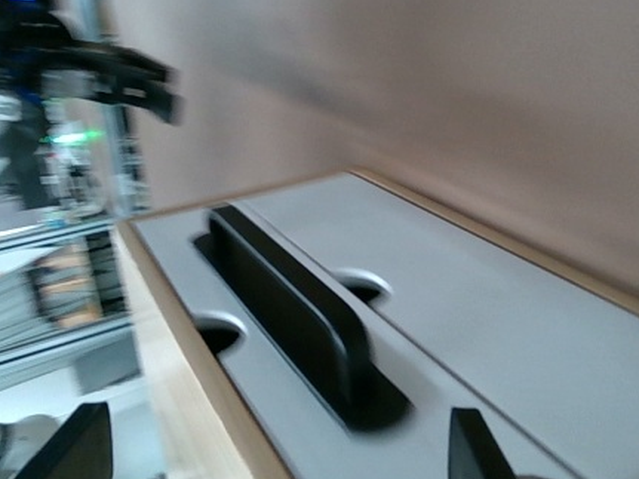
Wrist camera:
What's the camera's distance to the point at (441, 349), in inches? ~9.9in
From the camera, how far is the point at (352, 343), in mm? ~215mm
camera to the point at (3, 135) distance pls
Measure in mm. ~456mm
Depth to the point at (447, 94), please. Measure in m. ~0.367m
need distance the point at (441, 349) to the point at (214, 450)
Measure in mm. ~105mm
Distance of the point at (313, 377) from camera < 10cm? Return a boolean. false
